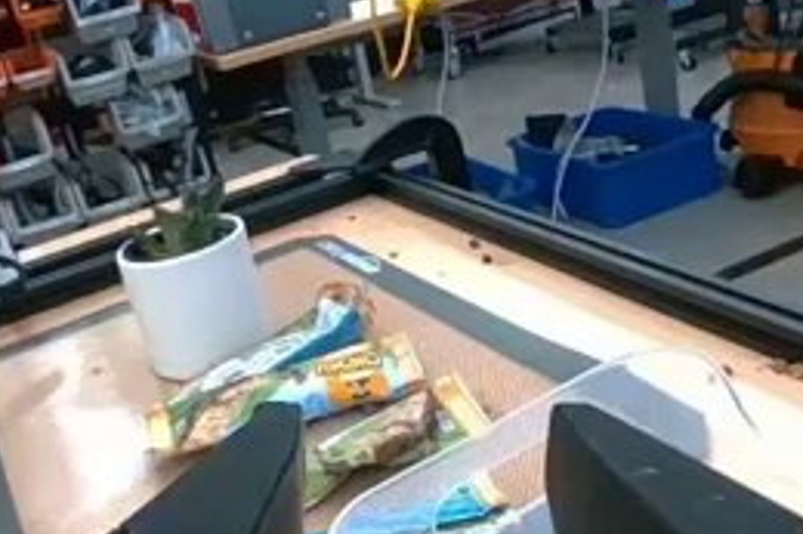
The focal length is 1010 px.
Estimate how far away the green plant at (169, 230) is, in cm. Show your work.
Physical span ≈ 5.2 cm
Edge pixels: (141, 245), (221, 205)
Apparent span = sqrt((221 - 141)^2 + (245 - 205)^2) = 89 px
Depth = focal length * physical span / apparent span = 1010 * 5.2 / 89 = 59.0 cm
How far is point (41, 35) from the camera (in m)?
2.220
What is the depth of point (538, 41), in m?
4.752
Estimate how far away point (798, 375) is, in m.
0.432
